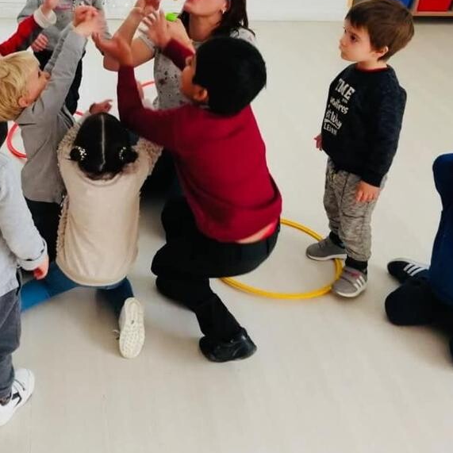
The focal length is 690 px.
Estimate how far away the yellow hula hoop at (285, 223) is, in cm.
209.4
